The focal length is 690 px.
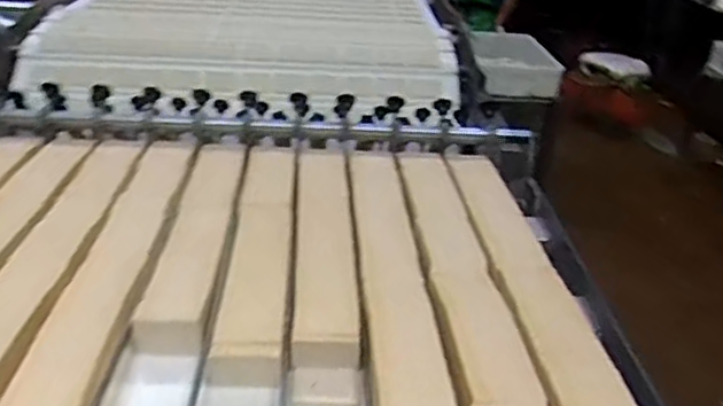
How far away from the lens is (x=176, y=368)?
78.2 centimetres

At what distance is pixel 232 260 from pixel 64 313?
0.213 meters

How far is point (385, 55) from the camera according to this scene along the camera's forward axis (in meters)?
1.758

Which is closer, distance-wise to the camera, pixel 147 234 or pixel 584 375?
pixel 584 375

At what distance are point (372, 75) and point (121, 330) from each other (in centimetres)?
112.2

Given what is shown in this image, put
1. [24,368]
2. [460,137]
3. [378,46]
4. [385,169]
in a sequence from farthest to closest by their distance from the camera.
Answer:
[378,46] → [460,137] → [385,169] → [24,368]

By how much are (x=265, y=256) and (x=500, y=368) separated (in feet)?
1.139

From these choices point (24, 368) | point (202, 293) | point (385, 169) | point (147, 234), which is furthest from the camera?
point (385, 169)

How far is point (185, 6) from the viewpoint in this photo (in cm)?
221.6

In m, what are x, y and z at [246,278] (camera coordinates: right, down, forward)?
(-0.147, 0.096, 0.883)

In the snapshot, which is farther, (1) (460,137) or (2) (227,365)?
(1) (460,137)

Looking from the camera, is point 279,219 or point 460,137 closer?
point 279,219

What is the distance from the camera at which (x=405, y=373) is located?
28.36 inches

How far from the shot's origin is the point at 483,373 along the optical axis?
719mm

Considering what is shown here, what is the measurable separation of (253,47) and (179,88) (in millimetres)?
247

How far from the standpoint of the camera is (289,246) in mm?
942

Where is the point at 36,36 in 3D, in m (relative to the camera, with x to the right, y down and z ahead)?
(-0.799, -0.410, 1.703)

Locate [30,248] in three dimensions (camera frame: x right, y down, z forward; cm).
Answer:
(-44.2, 6.1, 92.6)

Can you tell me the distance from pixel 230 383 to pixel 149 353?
0.373 ft

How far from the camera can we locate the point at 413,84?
1.740m

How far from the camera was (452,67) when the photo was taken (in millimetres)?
1787

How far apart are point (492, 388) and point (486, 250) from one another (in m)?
0.279

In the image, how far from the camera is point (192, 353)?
0.787 m
